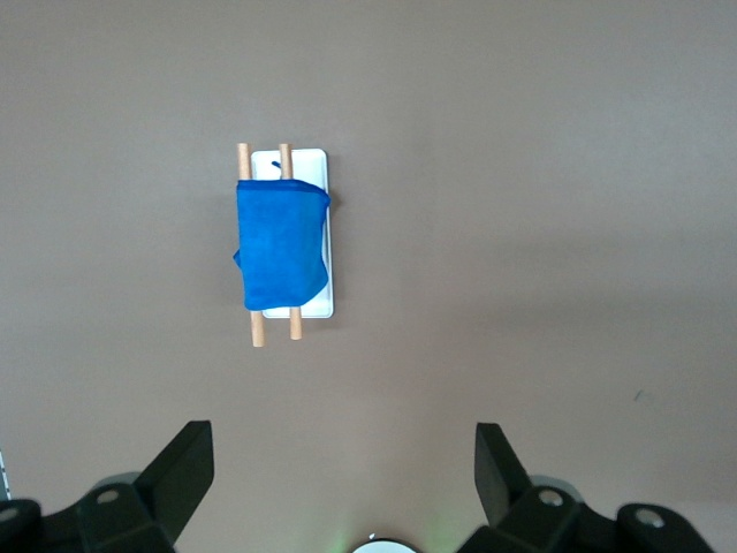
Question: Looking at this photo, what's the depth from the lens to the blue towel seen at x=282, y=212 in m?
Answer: 0.522

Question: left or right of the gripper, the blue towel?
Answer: left

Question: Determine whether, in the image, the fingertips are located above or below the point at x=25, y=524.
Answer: above

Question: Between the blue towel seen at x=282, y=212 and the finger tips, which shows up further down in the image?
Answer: the finger tips

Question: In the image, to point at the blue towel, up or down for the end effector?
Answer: up

